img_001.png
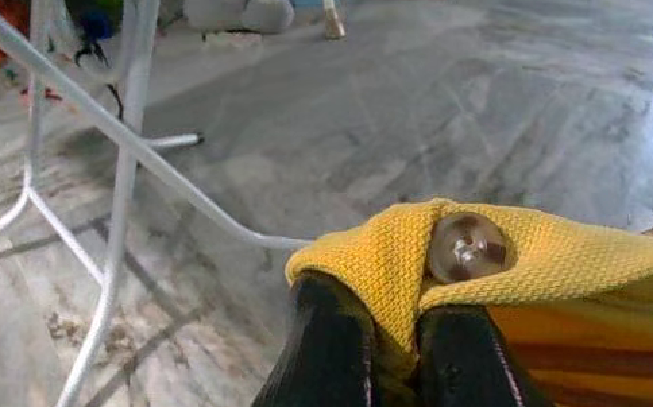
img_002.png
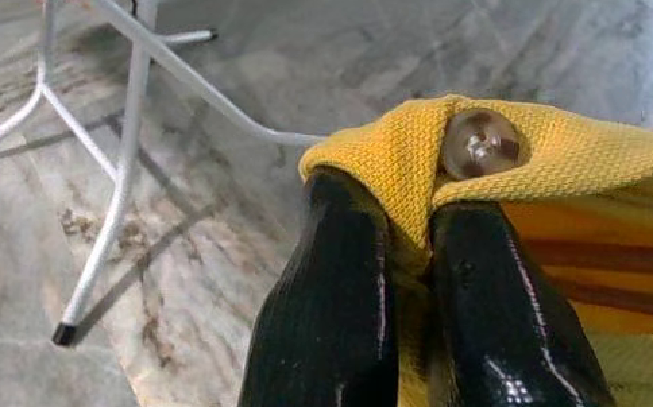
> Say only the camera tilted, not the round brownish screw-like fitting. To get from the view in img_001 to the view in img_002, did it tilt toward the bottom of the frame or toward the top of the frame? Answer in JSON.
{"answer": "toward the bottom of the frame"}
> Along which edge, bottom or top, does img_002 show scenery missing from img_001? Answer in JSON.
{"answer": "bottom"}
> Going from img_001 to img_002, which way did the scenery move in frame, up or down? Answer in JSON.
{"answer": "up"}
